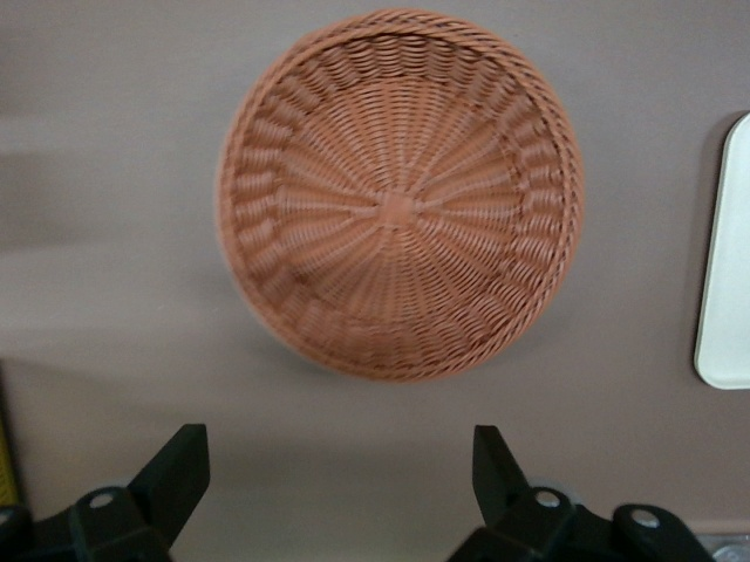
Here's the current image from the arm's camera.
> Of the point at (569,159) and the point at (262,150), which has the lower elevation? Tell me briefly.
The one that's lower is the point at (262,150).
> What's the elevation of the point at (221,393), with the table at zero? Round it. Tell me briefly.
Relative to the table, the height of the point at (221,393) is 0 in.
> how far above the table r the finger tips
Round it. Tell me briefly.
The fingertips are 11 in off the table.
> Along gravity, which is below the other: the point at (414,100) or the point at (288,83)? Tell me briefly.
Of the point at (414,100) and the point at (288,83), the point at (414,100) is lower.
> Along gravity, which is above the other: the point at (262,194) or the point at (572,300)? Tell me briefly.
Of the point at (262,194) and the point at (572,300), the point at (262,194) is higher.
